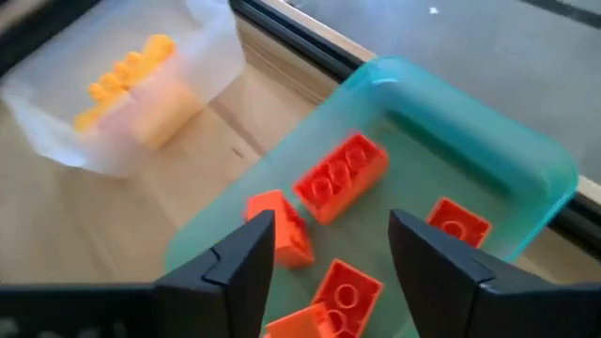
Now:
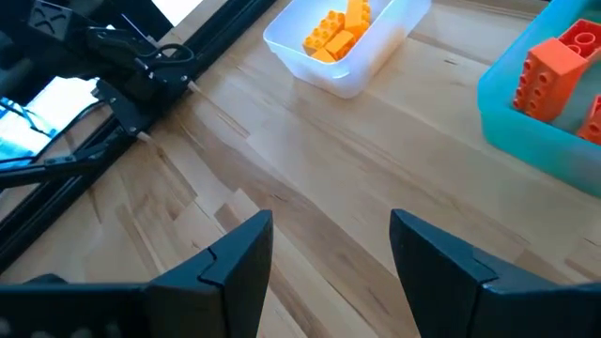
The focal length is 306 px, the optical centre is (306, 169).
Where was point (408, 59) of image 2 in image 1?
[198, 137]
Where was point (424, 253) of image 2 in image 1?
on the gripper
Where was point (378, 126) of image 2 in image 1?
[135, 227]
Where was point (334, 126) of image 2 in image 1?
[92, 214]
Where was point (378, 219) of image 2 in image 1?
out of view
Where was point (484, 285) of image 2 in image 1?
on the gripper
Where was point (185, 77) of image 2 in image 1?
out of view
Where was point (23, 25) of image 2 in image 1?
moved
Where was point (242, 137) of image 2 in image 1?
out of view
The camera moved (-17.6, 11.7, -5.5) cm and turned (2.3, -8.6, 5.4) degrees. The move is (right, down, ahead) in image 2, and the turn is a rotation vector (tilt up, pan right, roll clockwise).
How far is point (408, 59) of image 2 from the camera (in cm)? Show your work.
In image 1: (198, 137)
Lens distortion: small
Without the rotation = (198, 137) rotated by (-2.3, 8.6, -5.4) degrees = (246, 158)
Shift in x = 246 - 408 = -162 px
Pixels from centre = 246 - 306 = -60 px
Depth = (focal length * move right - pixels from centre * move ahead) / shift = (306 * (-17.6) - (-60) * (-5.5)) / (-162) = (-5385.6 - 330) / (-162) = -5715.6 / (-162) = 35.3 cm
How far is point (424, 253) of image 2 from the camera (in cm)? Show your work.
In image 1: it moves with the camera, so can't triangulate
Depth: about 8.0 cm
